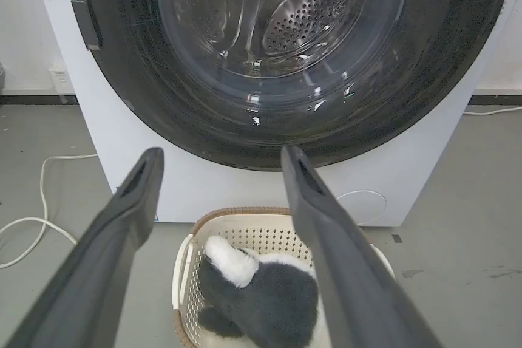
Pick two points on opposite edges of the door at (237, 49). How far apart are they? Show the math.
Actual span ≈ 48.0 cm
Endpoints: (88, 49), (481, 49)
Span in pixels = 481 − 88 = 393 px
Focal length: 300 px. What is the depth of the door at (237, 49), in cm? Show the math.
Depth = focal length × actual span / span in pixels = 300 × 48.0 / 393 = 36.6 cm
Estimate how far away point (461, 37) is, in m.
0.34
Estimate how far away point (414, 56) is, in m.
0.37
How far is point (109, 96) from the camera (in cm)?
46.1
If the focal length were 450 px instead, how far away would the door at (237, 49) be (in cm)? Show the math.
Depth = focal length × actual span / span in pixels = 450 × 48.0 / 393 = 55.0 cm
